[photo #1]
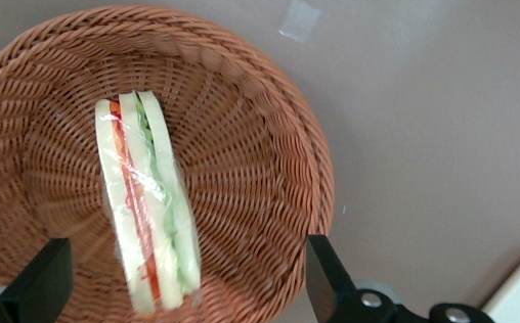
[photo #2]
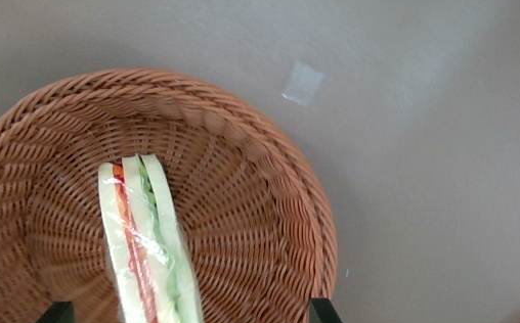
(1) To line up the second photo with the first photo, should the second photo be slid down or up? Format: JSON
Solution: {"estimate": "up"}
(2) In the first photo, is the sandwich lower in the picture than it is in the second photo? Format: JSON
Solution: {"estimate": "no"}
